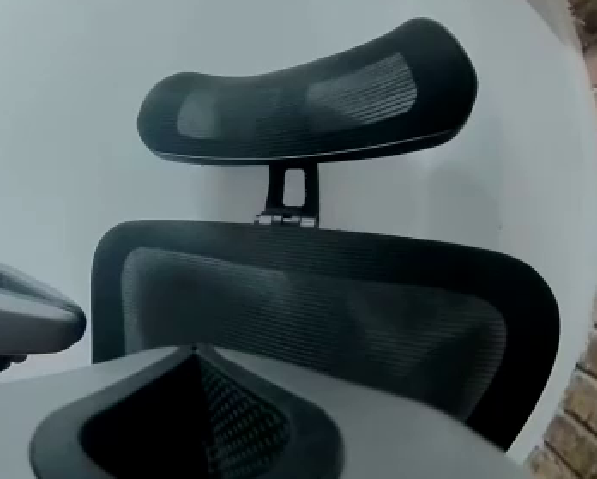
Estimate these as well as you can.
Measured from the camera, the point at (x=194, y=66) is 34.6 cm away.
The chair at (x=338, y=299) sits 27.4 cm from the camera.
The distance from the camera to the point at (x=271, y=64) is 36.1 cm.
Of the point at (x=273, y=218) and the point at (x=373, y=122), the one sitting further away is the point at (x=273, y=218).
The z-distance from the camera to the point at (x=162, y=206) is 36.9 cm.
